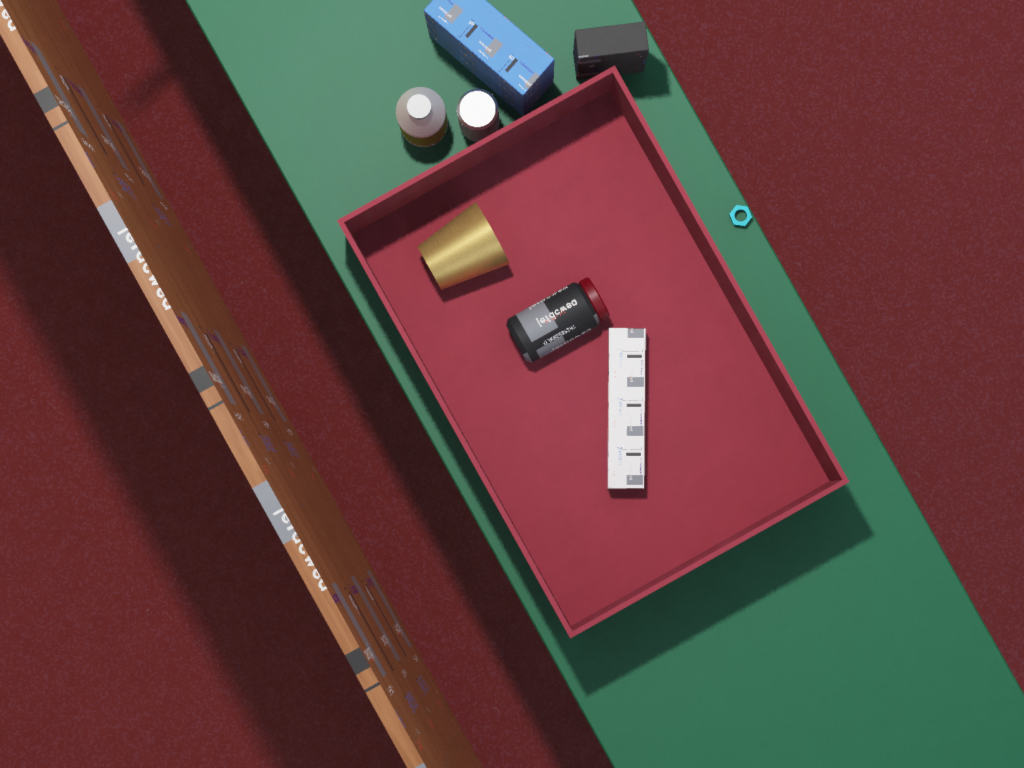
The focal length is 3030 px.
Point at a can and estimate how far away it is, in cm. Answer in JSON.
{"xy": [478, 114], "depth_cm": 384.6}
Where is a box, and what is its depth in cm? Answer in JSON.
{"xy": [610, 49], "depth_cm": 378.6}
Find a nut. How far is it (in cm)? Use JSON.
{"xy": [746, 212], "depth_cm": 395.8}
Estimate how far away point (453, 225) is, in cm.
390.0
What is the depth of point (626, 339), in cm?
392.8
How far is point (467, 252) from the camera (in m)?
3.885
